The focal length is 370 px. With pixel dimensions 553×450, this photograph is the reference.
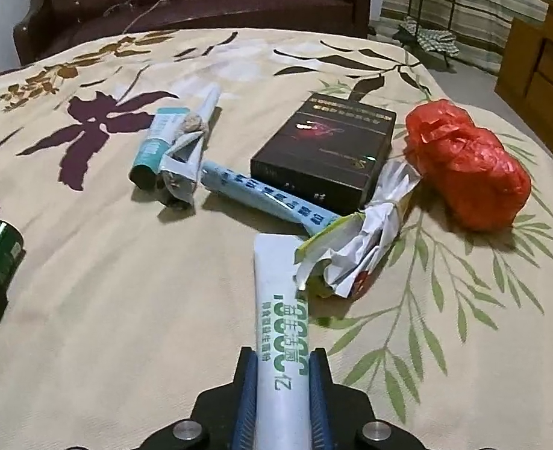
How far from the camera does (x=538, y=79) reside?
1.357 metres

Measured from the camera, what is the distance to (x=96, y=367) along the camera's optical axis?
0.122 meters

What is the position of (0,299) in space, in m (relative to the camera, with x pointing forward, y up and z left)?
(0.134, -0.030, 0.128)

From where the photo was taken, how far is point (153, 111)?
0.252 m

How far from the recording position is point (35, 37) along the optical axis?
1.406m

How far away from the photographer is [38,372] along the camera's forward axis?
11.8cm

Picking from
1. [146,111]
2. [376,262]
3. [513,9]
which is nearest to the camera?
[376,262]

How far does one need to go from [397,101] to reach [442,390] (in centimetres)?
22.1

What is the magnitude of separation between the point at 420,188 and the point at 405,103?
107 millimetres

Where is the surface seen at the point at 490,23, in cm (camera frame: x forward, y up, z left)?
(176.7, 128.5, -128.1)

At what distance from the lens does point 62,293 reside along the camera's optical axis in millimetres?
145

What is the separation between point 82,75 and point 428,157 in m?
0.346

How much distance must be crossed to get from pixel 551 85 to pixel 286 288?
5.970 ft

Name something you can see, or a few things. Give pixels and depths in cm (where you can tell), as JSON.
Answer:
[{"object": "red bag", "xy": [467, 172], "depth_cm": 15.3}, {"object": "black box", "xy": [322, 148], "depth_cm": 18.0}, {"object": "white toothpaste tube", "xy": [282, 337], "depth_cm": 11.8}, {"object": "crumpled wrapper", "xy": [358, 247], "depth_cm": 14.1}, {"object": "teal tube", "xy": [158, 145]}, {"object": "blue tube", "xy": [265, 193], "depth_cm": 16.8}]

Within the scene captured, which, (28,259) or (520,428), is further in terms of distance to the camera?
(28,259)

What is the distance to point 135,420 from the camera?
0.355 ft

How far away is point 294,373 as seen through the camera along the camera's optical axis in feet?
0.359

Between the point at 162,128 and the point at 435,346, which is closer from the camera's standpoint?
the point at 435,346
